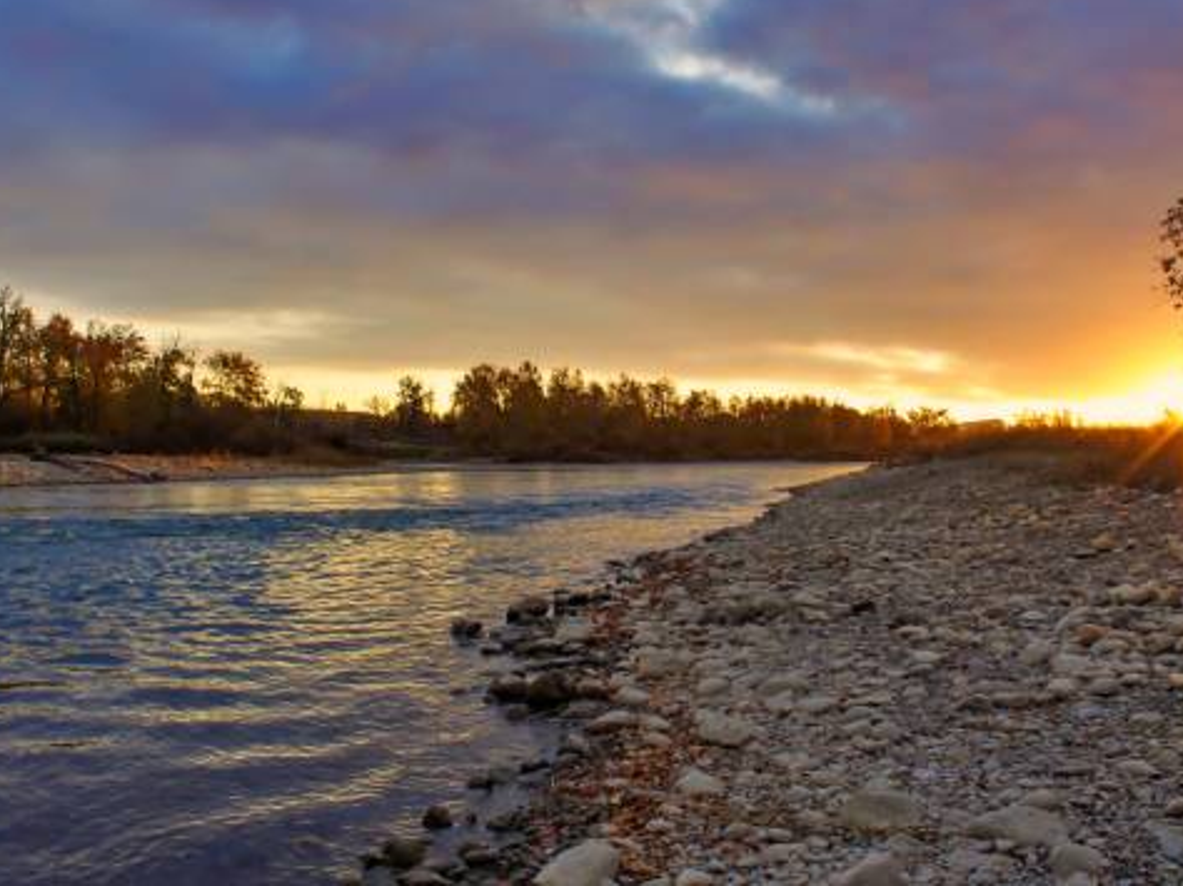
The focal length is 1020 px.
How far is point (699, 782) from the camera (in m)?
7.398
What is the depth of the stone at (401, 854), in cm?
700.4
